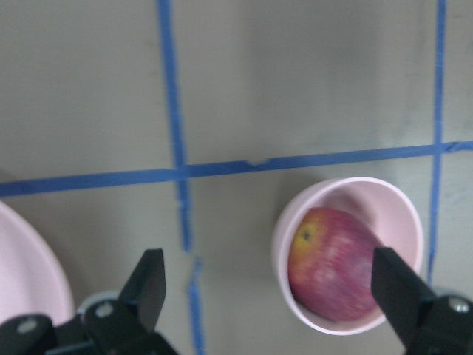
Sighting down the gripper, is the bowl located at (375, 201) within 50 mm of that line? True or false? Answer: false
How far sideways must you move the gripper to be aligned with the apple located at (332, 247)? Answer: My estimate is 49 mm to the right.
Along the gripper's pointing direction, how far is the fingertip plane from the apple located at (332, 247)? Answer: 76 mm.
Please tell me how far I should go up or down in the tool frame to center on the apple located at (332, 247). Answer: The gripper should go 26 mm down.
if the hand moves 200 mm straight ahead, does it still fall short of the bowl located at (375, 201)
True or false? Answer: false
